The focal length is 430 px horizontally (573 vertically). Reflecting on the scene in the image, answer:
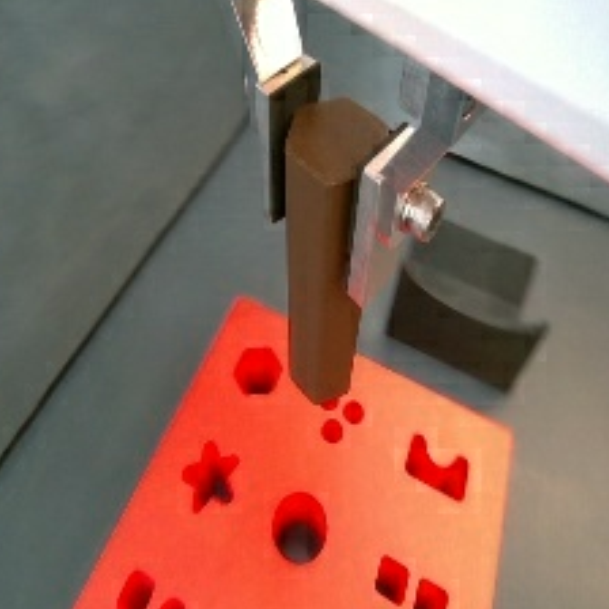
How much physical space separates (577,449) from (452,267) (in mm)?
164

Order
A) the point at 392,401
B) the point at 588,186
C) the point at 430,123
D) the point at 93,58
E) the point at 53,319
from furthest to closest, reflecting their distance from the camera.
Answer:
the point at 588,186, the point at 93,58, the point at 53,319, the point at 392,401, the point at 430,123

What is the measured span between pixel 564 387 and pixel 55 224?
18.56 inches

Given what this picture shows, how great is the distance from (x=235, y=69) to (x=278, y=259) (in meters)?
0.222

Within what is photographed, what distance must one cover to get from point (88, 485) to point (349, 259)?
0.287 metres

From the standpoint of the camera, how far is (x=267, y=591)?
0.253 m

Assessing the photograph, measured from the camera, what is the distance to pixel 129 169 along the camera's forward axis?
43.1 cm

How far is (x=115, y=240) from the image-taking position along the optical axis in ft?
1.366

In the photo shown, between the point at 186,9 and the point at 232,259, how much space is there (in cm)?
23.5

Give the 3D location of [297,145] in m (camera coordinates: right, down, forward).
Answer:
(-0.002, -0.037, 0.132)

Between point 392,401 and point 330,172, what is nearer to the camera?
point 330,172

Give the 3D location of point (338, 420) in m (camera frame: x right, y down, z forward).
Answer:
(0.025, 0.063, 0.309)

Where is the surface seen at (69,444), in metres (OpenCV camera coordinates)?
(-0.195, 0.087, 0.345)

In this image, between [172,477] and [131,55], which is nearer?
[172,477]

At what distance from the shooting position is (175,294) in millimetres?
423

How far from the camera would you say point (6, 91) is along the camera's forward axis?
0.358 m

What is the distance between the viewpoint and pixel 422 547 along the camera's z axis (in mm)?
269

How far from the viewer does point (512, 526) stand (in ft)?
1.067

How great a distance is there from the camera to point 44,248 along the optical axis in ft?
1.203

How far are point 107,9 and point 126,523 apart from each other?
37.4 cm

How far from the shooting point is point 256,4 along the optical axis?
121 millimetres

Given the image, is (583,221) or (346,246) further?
(583,221)

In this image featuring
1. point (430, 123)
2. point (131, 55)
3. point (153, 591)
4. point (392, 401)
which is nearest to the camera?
point (430, 123)
